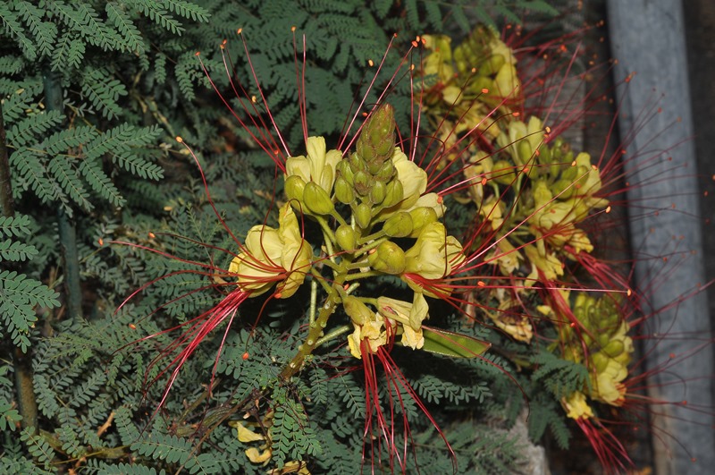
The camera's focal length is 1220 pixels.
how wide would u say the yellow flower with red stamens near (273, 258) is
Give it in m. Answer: Roughly 0.04 meters.
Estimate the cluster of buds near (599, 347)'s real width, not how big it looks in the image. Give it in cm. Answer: I'd put it at 4 centimeters.
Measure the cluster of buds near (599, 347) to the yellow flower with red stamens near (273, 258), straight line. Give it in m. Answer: Straight line: 0.24 meters.
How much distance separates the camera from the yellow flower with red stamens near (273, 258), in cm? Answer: The camera is 51 centimeters from the yellow flower with red stamens near (273, 258).
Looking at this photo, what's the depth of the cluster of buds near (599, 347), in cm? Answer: It's about 67 centimeters away.
